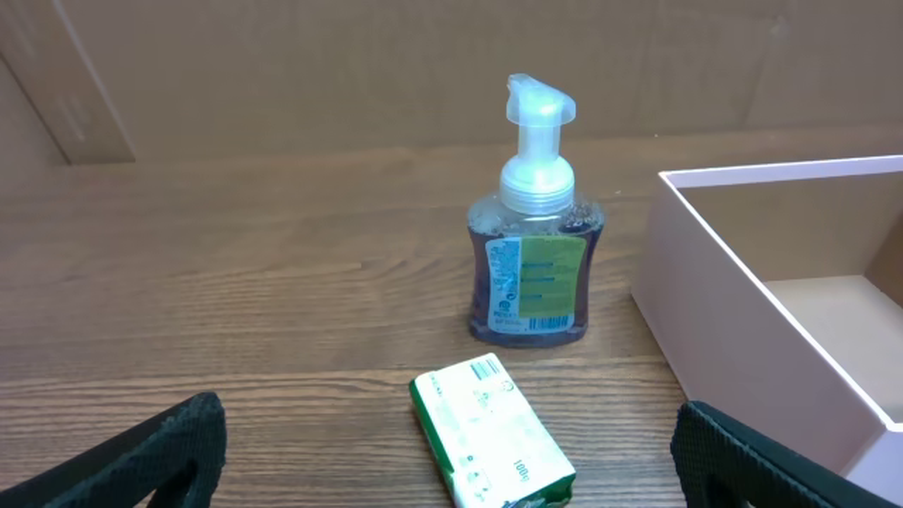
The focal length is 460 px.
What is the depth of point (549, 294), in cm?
28.4
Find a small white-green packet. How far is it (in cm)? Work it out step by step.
Pixel: (505, 467)
Opposite edges: (439, 462), (537, 420)
Apparent span = √((537 − 439)² + (462 − 420)²) = 107 px
Real span ≈ 5.5 cm
Distance from the camera = focal length × real span / apparent span = 460 × 5.5 / 107 = 23.6 cm
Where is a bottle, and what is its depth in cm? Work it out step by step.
Pixel: (534, 223)
Opposite edges: (474, 203), (602, 224)
Apparent span = √((602 − 474)² + (224 − 203)²) = 130 px
Real span ≈ 7.6 cm
Distance from the camera = focal length × real span / apparent span = 460 × 7.6 / 130 = 26.9 cm
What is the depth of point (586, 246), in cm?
26.6
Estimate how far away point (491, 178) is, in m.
0.517
